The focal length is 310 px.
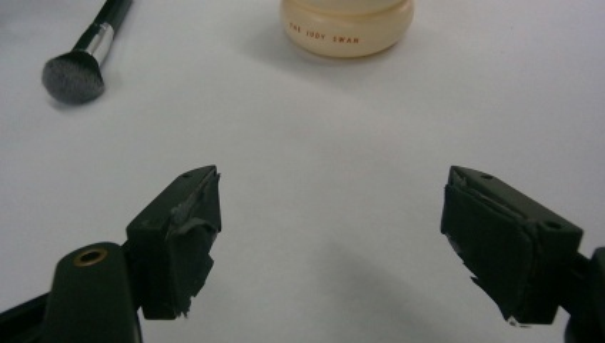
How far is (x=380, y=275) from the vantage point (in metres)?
0.139

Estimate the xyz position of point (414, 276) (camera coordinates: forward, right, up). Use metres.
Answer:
(0.138, 0.050, -0.047)

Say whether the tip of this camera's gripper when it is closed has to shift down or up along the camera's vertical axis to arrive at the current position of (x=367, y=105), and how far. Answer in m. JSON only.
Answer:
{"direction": "up", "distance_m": 0.049}

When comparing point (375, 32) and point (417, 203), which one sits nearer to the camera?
point (417, 203)

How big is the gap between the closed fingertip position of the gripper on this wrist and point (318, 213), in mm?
48

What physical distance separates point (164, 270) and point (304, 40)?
195 millimetres

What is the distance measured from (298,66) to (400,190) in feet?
0.399

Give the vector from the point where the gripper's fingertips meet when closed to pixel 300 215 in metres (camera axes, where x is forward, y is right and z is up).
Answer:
(0.046, -0.010, -0.016)

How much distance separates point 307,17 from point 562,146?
6.79 inches

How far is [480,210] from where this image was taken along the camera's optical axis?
7.9 centimetres

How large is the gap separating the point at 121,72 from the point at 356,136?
0.186 metres

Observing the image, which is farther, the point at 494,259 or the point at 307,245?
the point at 307,245

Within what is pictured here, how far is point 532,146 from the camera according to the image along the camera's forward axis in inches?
6.92

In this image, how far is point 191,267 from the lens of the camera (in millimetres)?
76

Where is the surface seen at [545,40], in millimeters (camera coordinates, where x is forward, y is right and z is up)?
(232, 183, 98)

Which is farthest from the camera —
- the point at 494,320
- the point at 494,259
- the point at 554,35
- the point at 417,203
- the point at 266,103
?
the point at 554,35

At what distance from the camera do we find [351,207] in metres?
0.159

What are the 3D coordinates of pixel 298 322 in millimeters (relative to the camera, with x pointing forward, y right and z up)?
(129, -1, -63)

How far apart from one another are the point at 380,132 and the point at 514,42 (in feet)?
0.468

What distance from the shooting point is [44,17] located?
0.295 metres

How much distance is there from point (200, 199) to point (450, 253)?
11.7 centimetres

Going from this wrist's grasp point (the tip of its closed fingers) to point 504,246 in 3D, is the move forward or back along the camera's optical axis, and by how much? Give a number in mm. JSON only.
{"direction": "back", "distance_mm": 41}

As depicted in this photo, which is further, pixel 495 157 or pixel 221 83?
pixel 221 83

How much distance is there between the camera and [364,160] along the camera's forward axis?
17.6 cm

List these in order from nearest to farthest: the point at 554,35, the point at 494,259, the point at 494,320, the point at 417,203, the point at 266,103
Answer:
the point at 494,259
the point at 494,320
the point at 417,203
the point at 266,103
the point at 554,35

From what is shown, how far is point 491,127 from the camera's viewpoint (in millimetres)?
185

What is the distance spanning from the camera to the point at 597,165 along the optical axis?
0.547 feet
